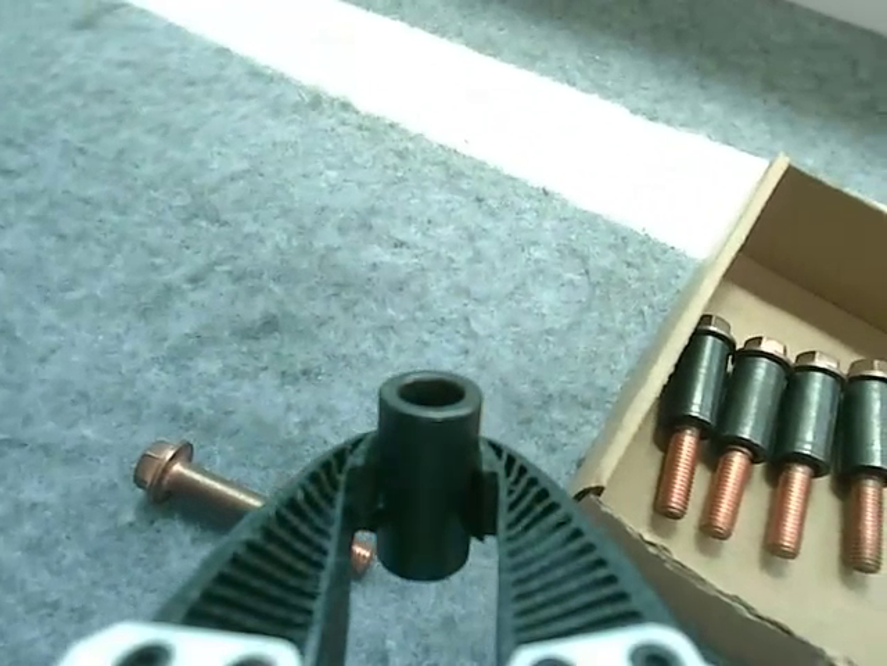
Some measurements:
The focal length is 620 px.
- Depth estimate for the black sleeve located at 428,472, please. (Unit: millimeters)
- I'd estimate 104 millimeters.
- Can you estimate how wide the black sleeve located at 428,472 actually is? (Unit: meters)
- My estimate is 0.018 meters.
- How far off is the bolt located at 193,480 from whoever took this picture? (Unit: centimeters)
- Roughly 18.7 centimeters from the viewpoint.
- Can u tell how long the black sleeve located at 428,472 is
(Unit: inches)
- Approximately 1.5 inches.
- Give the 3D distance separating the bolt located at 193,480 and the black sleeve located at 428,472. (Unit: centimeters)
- My estimate is 11.4 centimeters.
